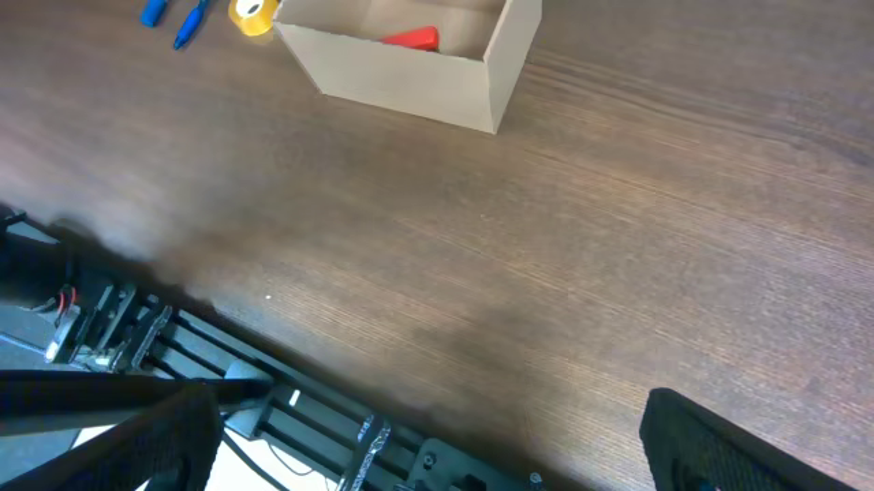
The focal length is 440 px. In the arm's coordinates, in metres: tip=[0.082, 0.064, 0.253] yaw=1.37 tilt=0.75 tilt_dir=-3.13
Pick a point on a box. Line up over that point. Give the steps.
Box: pixel (451, 86)
Spot straight below the gripper: (500, 387)
Gap right in the image ≈ -0.029 m
Gap up in the image ≈ 0.240 m
Image right, in the arm's axes = (cos(yaw), sin(yaw)) = (cos(1.37), sin(1.37)) = (0.199, 0.980)
Image up, in the arm's axes = (-sin(yaw), cos(yaw)) = (-0.980, 0.199)
Move = gap right × image right + gap up × image up = -0.029 × (0.199, 0.980) + 0.240 × (-0.980, 0.199) = (-0.241, 0.019) m
New position = tip + move = (0.082, 0.064) + (-0.241, 0.019) = (-0.159, 0.083) m
Length of the move = √((-0.241)² + 0.019²) = 0.242 m
Already lined up (within 0.02 m)? 0.242 ≥ 0.02, so no
